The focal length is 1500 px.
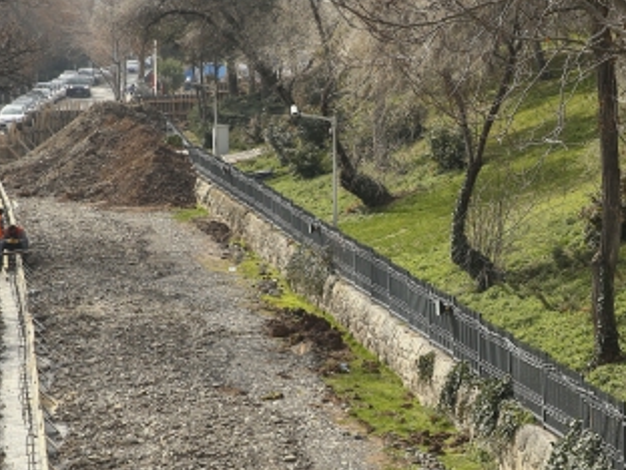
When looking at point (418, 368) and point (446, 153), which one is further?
point (446, 153)

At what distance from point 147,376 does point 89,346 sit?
3.22 metres

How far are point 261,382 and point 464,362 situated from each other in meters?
4.98

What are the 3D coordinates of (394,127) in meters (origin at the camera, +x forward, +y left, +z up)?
(46.88, -2.53, 3.33)

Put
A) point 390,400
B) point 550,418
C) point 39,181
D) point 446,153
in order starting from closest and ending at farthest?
point 550,418 < point 390,400 < point 446,153 < point 39,181

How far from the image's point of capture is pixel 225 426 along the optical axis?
2504cm

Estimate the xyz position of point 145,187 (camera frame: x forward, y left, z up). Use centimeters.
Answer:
(5575, 610, 171)

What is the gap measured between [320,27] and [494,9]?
2137 cm

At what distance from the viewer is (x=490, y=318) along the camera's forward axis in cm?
2956

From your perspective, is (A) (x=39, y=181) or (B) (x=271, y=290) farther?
(A) (x=39, y=181)

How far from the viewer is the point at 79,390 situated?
91.6 ft

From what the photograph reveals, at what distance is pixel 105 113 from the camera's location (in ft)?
221

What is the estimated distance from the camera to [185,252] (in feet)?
144

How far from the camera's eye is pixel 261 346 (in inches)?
1231

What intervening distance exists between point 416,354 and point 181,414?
4.38 metres

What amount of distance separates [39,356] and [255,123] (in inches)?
1537

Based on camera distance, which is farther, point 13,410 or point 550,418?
point 13,410

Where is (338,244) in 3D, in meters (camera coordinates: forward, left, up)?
(34.82, -0.58, -0.21)

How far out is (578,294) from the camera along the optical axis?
95.6 ft

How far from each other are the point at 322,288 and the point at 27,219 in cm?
1842

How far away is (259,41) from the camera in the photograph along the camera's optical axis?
61.6m

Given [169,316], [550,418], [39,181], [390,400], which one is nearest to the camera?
[550,418]

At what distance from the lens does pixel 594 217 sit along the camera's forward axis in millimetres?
30331
